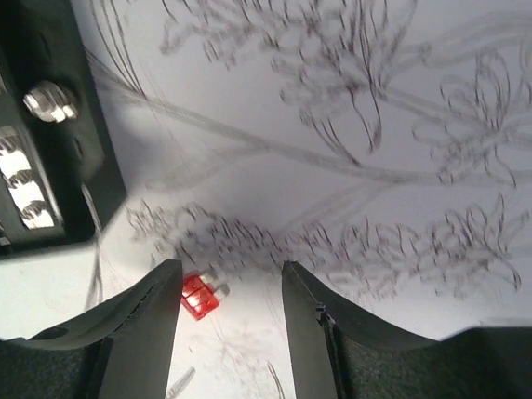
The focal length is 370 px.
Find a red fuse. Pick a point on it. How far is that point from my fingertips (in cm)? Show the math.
Where the fingertips would meet: at (223, 269), depth ≈ 14.9 cm
Red fuse: at (200, 299), depth ≈ 15.8 cm
Forward = object depth - fingertip depth = 15.8 - 14.9 = 0.9 cm
Right of the fingertips ≈ -1.0 cm
Down from the fingertips ≈ 1.4 cm
Total distance = √(forward² + right² + down²) = √(0.9² + (-1.0)² + 1.4²) = 1.9 cm
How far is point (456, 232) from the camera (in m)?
0.149
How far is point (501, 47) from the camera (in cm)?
12.2
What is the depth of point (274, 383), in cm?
18.1
